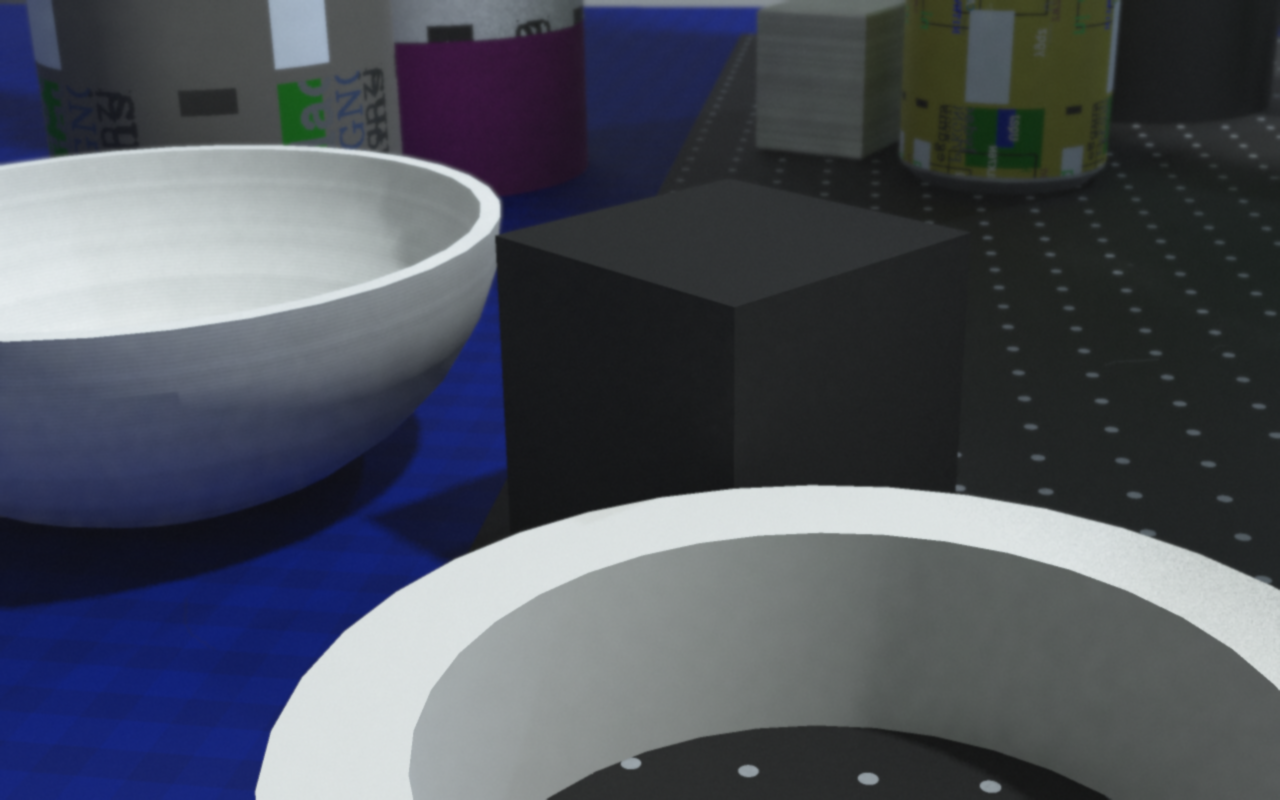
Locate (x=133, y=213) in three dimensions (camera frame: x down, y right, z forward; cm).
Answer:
(-3.3, -9.1, 28.9)

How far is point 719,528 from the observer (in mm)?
174

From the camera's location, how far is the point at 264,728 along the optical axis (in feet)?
0.60

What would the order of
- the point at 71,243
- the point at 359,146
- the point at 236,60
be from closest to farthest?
the point at 71,243
the point at 236,60
the point at 359,146

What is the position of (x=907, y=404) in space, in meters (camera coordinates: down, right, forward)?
(0.001, 0.035, 0.209)

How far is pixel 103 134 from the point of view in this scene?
313mm

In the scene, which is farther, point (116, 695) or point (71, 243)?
point (71, 243)

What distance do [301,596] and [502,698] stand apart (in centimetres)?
6.3

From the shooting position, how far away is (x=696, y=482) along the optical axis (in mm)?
194

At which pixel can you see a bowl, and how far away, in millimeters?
[232,374], 200 millimeters

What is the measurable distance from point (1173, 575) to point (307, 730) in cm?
8.6

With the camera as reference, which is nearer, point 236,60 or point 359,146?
point 236,60

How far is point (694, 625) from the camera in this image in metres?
0.17

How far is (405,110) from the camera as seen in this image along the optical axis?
0.40m

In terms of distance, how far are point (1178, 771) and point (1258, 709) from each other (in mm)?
16

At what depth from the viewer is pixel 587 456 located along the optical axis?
0.21m

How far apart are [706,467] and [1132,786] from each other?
60mm

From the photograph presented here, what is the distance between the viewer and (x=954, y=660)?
0.572 feet
